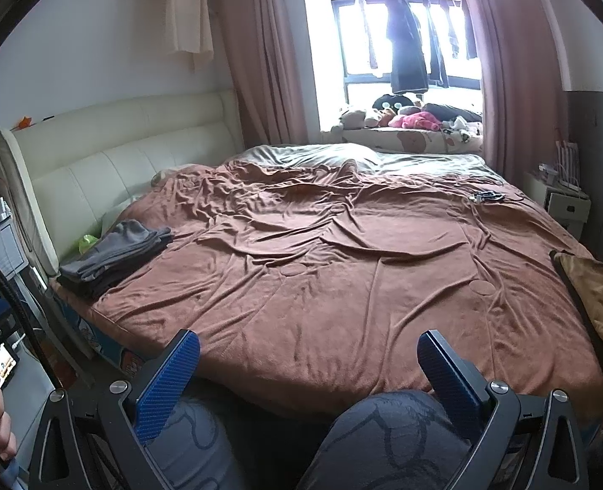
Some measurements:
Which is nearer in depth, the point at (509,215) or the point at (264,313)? point at (264,313)
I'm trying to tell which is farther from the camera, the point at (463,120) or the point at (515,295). point at (463,120)
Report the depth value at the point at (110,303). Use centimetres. 39.9
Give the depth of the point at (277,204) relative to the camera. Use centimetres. 74.2
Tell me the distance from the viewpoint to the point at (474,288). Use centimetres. 30.7
